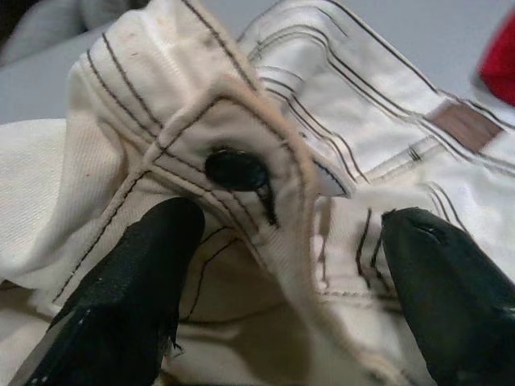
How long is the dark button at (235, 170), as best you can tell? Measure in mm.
around 15 millimetres
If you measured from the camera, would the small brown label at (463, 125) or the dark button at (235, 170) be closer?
The dark button, I think.
